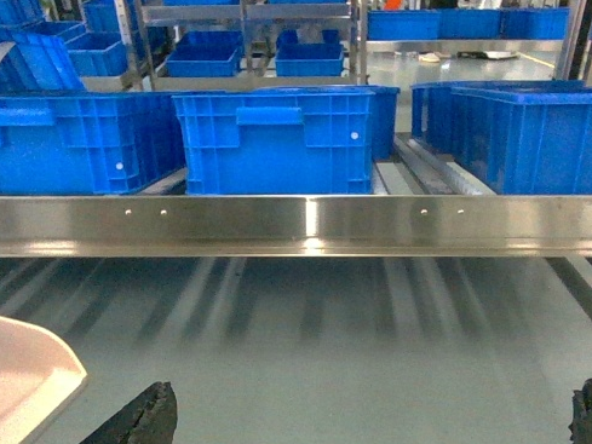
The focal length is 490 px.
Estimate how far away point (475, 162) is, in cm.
98.3
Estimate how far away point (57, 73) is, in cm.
144.3
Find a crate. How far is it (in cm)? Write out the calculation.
Location: (309, 134)
Endpoints: (185, 143), (370, 139)
Apparent span = √((370 - 185)² + (143 - 139)²) = 185 px
True span ≈ 29.7 cm
Depth = focal length × true span / apparent span = 490 × 29.7 / 185 = 78.7 cm
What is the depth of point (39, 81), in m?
1.342
